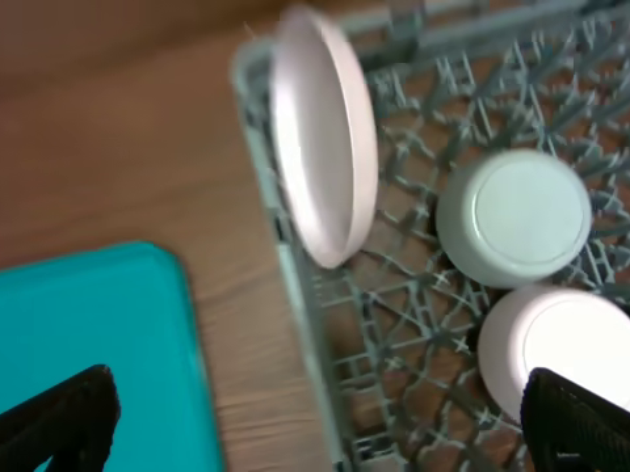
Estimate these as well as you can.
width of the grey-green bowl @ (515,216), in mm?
111 mm

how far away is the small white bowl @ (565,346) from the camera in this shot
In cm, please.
30.0 cm

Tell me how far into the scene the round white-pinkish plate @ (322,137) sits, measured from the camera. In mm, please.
326 mm

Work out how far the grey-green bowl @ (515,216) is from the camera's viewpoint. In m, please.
0.313 m

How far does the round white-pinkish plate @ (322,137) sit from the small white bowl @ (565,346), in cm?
23.2 cm

